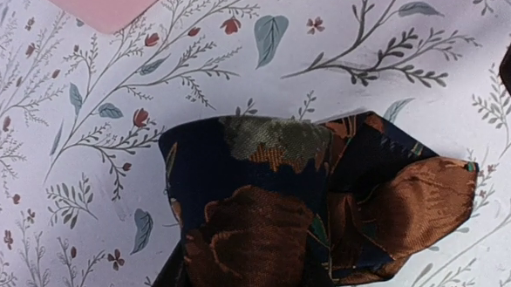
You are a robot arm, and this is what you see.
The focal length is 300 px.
1. Determine, in the wrist camera frame, whether the TCP must shift up or down to point straight at the coil at (259,220).
up
2. Say the depth of the coil at (259,220). Answer in inches. Just the number.
2.6
